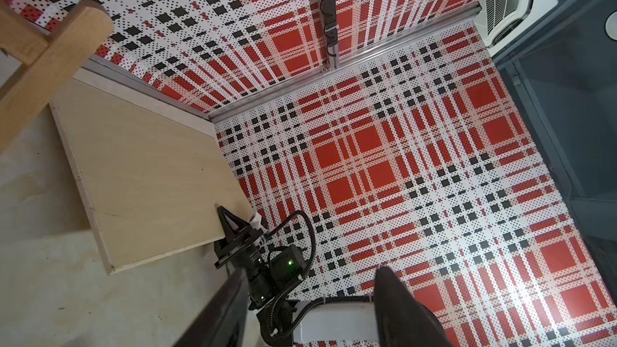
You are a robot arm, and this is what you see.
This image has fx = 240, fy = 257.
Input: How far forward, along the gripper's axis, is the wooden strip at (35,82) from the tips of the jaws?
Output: 0.092 m.
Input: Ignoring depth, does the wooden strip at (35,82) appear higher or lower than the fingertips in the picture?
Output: Higher.
